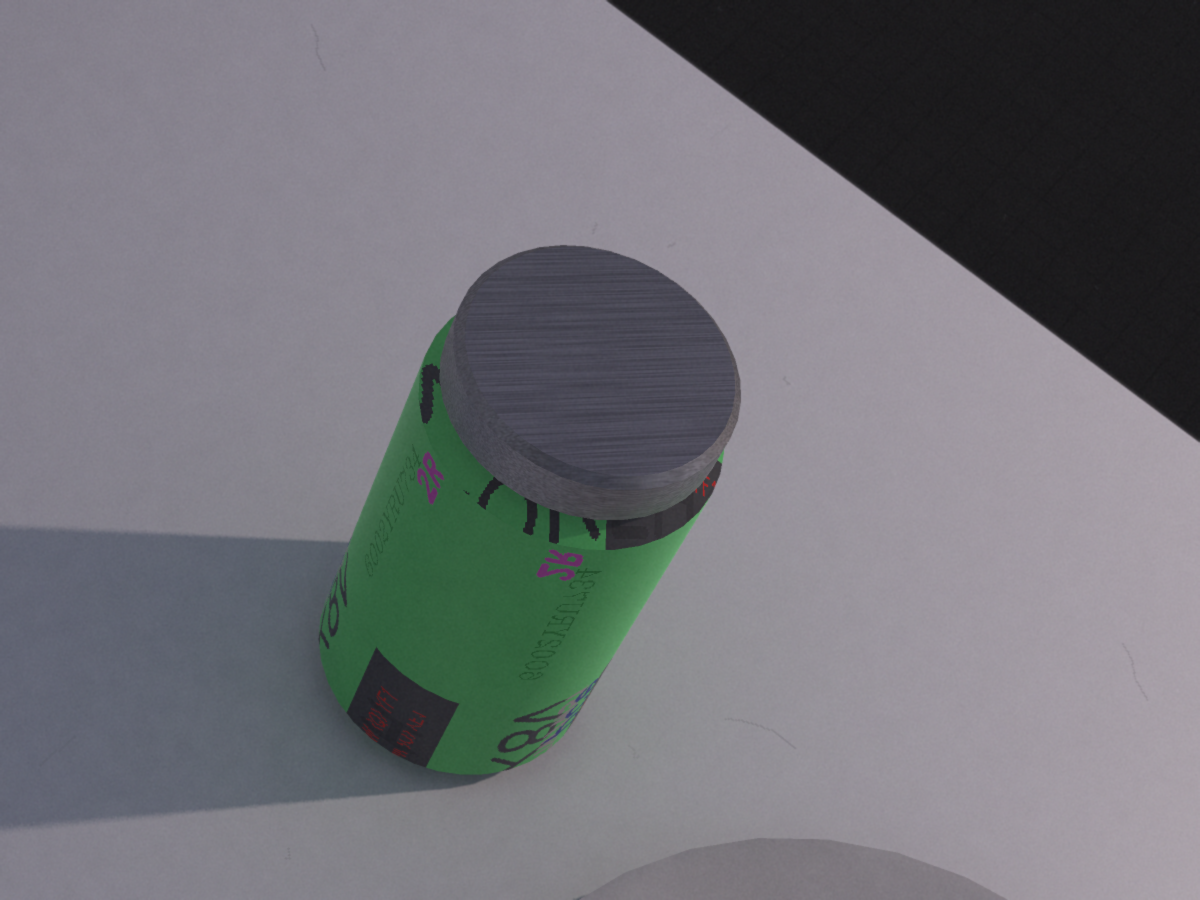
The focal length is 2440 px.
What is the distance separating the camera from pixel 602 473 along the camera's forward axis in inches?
18.67

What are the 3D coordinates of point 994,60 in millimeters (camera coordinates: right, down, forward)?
(318, -313, 1961)

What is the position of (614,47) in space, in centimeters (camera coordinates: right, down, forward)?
(0.4, -12.0, 72.6)

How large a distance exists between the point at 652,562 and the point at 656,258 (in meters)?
0.195

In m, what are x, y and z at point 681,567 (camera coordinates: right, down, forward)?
(0.021, 0.030, 0.625)

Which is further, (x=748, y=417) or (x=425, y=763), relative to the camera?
(x=748, y=417)

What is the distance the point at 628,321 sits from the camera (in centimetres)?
49.8

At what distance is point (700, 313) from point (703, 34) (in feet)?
4.600

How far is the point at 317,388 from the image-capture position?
623mm

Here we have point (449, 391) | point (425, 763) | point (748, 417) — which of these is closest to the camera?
point (449, 391)

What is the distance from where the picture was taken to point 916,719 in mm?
620

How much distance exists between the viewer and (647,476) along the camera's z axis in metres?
0.477

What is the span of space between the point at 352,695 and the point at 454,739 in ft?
0.088

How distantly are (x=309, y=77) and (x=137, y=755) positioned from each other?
220mm

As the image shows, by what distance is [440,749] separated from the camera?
55.6 cm

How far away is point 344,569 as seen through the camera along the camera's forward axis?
1.816 feet

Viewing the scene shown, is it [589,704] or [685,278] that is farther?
[685,278]

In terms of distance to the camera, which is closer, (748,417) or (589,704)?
(589,704)

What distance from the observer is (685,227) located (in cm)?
69.3

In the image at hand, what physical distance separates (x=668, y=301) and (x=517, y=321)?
0.035 metres

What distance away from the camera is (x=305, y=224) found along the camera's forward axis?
2.139 ft

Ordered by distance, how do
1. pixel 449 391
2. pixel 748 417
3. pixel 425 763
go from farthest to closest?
pixel 748 417
pixel 425 763
pixel 449 391

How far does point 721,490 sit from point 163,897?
0.623ft
